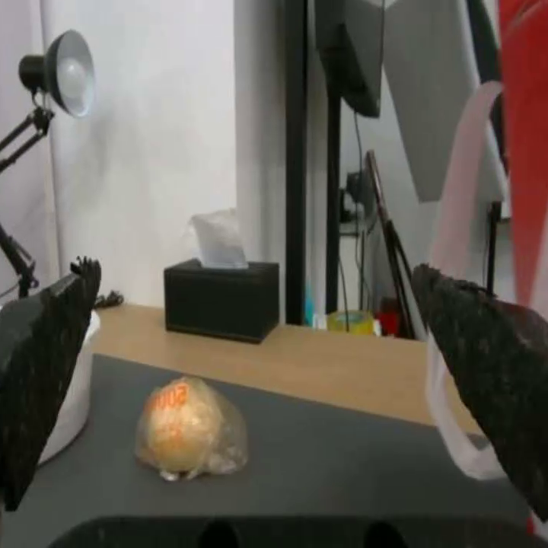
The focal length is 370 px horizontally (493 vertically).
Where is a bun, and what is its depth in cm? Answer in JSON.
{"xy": [190, 431], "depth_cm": 35.5}
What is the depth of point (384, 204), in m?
2.63
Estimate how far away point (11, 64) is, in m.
1.02
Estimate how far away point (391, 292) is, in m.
2.71
